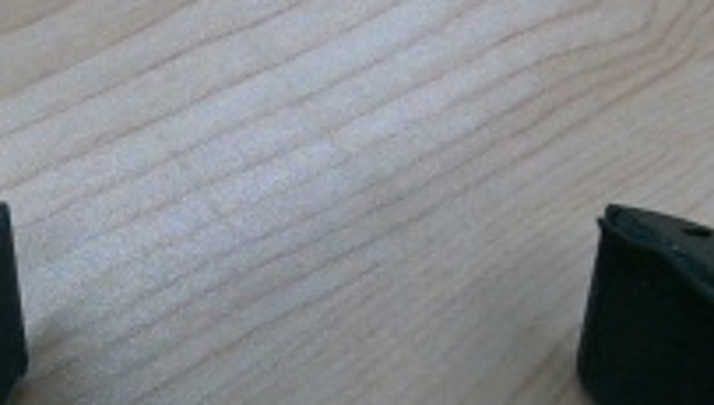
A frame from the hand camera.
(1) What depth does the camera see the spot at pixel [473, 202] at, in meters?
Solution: The depth is 0.119 m.
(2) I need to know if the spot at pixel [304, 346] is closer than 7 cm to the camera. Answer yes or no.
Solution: no
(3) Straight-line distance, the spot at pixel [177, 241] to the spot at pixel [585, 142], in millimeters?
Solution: Looks like 66 mm.
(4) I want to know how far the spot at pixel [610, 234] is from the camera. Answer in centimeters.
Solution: 9.2 cm.
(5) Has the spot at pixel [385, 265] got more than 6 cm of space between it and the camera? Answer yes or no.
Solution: yes
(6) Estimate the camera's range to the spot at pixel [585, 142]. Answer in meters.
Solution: It's roughly 0.128 m from the lens.
